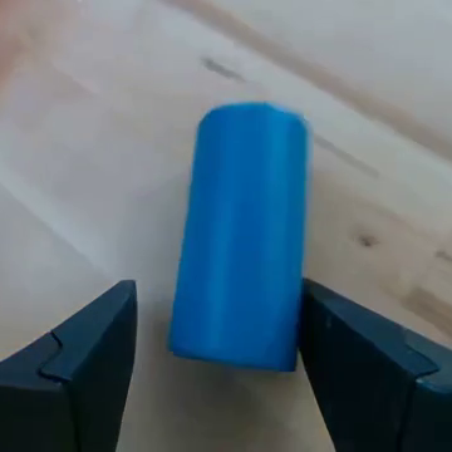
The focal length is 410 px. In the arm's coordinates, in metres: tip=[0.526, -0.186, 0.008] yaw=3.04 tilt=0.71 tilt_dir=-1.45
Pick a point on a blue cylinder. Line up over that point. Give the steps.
Blue cylinder: at (242, 232)
Going straight down, the gripper lands at: (221, 295)
Error right in the image ≈ 0.007 m
Error up in the image ≈ 0.013 m
Image right, in the arm's axes = (cos(yaw), sin(yaw)) = (cos(3.04), sin(3.04)) = (-0.995, 0.101)
Image up, in the arm's axes = (-sin(yaw), cos(yaw)) = (-0.101, -0.995)
Move = error right · image right + error up · image up = 0.007 · (-0.995, 0.101) + 0.013 · (-0.101, -0.995) = (-0.008, -0.012) m
New position = tip + move = (0.526, -0.186) + (-0.008, -0.012) = (0.518, -0.198) m
Length of the move = √((-0.008)² + (-0.012)²) = 0.014 m
Already lined up (within 0.02 m)? 0.014 < 0.02, so yes
